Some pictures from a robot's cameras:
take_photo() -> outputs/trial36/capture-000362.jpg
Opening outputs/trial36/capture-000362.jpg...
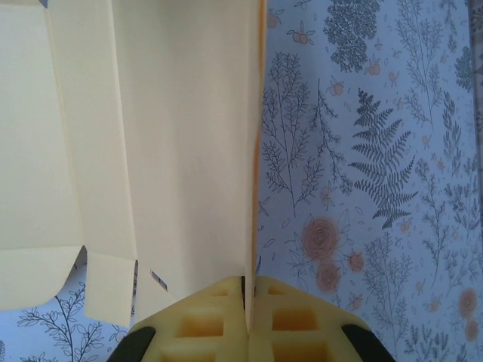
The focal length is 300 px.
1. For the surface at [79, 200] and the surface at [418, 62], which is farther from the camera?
The surface at [418, 62]
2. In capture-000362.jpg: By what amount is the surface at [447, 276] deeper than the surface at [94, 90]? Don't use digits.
Twenty-two centimetres
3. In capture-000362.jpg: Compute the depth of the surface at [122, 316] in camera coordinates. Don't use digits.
Nineteen centimetres
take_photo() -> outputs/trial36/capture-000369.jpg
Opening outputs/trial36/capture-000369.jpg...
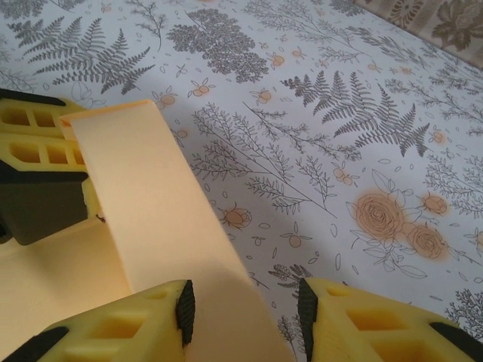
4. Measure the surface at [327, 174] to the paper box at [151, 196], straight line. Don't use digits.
Eighteen centimetres
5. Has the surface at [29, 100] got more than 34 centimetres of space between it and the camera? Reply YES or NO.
NO
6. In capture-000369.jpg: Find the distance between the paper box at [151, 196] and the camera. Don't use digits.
Twelve centimetres
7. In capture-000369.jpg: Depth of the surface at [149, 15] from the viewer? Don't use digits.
Thirty-four centimetres
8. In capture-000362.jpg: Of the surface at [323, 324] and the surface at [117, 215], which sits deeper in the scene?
The surface at [117, 215]
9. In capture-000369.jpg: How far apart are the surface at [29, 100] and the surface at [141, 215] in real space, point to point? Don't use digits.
Eight centimetres
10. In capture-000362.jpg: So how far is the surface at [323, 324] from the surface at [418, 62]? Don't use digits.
Thirty-eight centimetres
